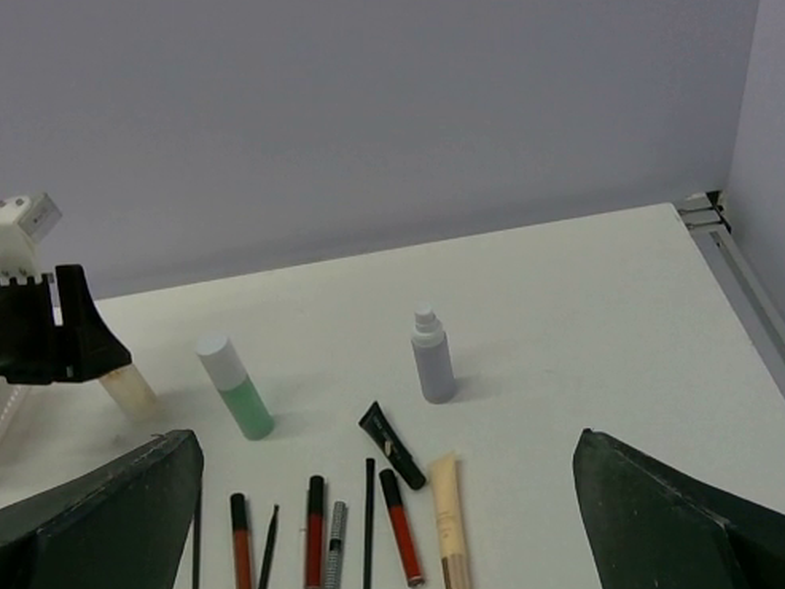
Prompt: Taking the green bottle located at [217, 351] as the reference point, is the tan tube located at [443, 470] to the right or to the left in the picture?
Response: Right

Prompt: To bring the grey bottle located at [429, 338] to the green bottle located at [217, 351], should the robot move it toward the left or the right side of the image?
Response: Left

Prompt: in the photo, does the tan tube have to go down or up to get to the green bottle located at [217, 351]?
Response: Up

Prompt: For moving the grey bottle located at [429, 338] to the tan tube, state the direction in the image: up or down.
Response: Down

